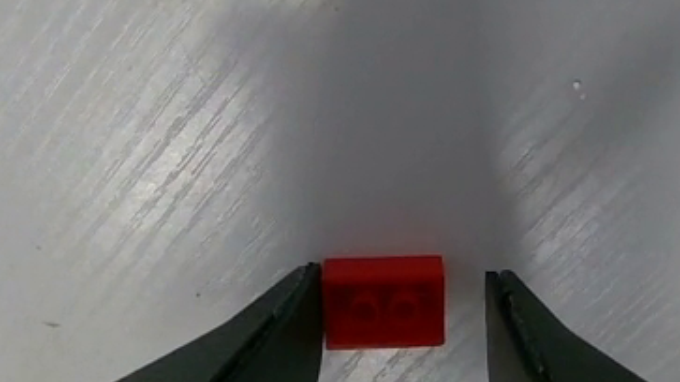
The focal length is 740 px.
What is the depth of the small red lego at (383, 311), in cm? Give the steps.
True size ≈ 1.8 cm
Endpoints: (382, 258), (384, 348)
Size in pixels = √((384 - 382)² + (348 - 258)²) = 90 px
Distance = focal length · true size / size in pixels = 740 · 1.8 / 90 = 14.8 cm
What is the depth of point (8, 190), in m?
0.142
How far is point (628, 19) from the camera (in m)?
0.137
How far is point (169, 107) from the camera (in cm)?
13.8
